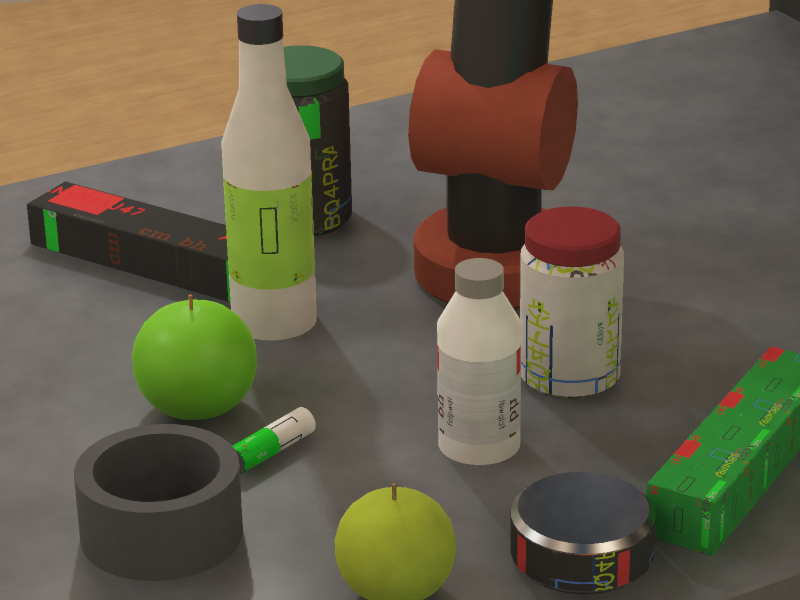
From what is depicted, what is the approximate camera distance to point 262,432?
1.48 metres

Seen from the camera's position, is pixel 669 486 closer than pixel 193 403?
Yes

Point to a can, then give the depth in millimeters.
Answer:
(582, 532), 1349 millimeters

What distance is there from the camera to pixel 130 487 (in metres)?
1.44

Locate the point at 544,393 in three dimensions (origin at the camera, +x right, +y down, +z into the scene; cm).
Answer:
(9.6, 6.2, 155.0)

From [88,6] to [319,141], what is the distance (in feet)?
9.16

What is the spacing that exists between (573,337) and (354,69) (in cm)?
266.0

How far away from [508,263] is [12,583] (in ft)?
1.48

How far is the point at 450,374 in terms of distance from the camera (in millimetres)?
1458

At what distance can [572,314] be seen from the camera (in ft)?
4.96

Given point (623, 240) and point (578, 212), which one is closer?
point (578, 212)

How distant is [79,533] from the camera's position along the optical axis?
140.5 cm

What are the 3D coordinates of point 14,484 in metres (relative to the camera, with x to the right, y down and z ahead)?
(-0.242, 0.116, 1.470)

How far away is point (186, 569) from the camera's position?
1.38 metres

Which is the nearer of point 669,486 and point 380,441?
point 669,486

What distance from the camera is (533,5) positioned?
5.247 ft

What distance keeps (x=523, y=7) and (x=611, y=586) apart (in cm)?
44.1

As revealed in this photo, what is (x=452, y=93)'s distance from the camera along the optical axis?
5.300 ft
